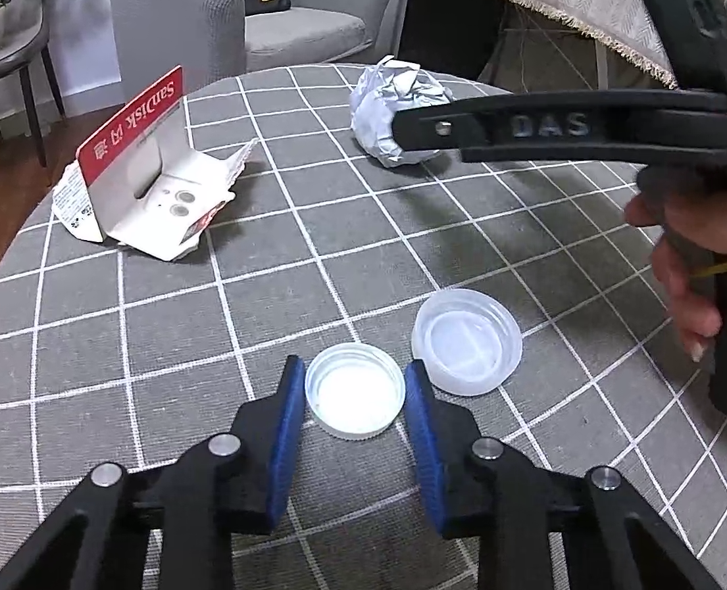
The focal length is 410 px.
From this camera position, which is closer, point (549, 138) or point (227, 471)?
point (227, 471)

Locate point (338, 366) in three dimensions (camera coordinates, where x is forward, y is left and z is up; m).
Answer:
(0.132, 0.008, -0.023)

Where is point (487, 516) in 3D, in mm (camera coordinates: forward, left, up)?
(64, -23, -41)

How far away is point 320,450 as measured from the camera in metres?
0.119

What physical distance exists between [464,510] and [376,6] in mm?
1266

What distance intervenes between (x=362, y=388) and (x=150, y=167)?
14.1 cm

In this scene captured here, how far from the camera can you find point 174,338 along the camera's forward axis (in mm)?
134

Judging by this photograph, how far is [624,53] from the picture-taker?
24.12 inches

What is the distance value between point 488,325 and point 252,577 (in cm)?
11.9

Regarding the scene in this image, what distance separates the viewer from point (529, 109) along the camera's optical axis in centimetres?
10.0

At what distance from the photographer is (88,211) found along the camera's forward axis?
0.160 metres

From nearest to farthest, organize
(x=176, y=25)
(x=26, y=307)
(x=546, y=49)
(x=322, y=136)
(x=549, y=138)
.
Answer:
1. (x=549, y=138)
2. (x=26, y=307)
3. (x=322, y=136)
4. (x=176, y=25)
5. (x=546, y=49)

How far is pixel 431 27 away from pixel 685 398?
1.547 metres

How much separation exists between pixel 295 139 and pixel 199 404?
0.162 meters

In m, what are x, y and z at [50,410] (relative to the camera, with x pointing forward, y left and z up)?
(0.106, 0.109, -0.043)

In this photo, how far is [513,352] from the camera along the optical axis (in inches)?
5.70

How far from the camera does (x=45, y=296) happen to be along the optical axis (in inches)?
5.24

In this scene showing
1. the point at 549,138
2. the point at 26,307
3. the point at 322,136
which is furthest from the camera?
the point at 322,136

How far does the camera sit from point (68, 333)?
126mm

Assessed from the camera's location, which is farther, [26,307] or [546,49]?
[546,49]

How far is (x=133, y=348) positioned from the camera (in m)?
0.129

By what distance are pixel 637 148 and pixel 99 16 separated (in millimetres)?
1629

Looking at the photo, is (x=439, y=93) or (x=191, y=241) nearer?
(x=191, y=241)
